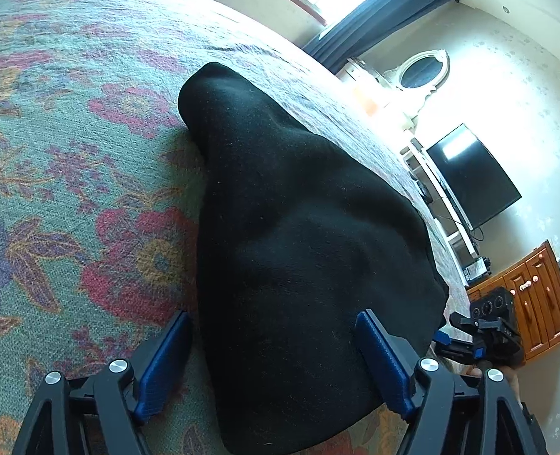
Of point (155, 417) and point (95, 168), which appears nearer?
point (155, 417)

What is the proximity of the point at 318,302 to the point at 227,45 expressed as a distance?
0.531 m

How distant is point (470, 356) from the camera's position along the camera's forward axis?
251 mm

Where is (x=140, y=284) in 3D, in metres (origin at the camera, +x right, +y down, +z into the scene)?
(-0.064, 0.025, 0.102)

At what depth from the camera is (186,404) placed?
0.085 meters

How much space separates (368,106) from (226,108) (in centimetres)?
255.7

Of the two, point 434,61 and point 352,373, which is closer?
point 352,373

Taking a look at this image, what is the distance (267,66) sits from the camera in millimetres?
486

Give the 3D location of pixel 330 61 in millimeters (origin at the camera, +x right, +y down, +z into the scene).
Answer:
(618, -2044, 2598)

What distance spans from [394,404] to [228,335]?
0.070 m

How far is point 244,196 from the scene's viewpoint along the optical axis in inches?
4.67

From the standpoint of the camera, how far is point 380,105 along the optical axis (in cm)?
211.0

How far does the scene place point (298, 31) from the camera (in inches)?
93.78

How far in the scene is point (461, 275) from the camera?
1339mm

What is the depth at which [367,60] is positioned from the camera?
105.05 inches

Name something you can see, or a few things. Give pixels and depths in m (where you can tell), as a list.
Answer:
- oval mirror (424, 69)
- dark television (476, 176): 1.479 m
- black pants (293, 239): 0.123 m
- floral bedspread (42, 176)
- wooden cabinet (537, 300)

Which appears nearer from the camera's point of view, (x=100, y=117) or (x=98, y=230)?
(x=98, y=230)

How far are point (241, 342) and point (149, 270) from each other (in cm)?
5.5
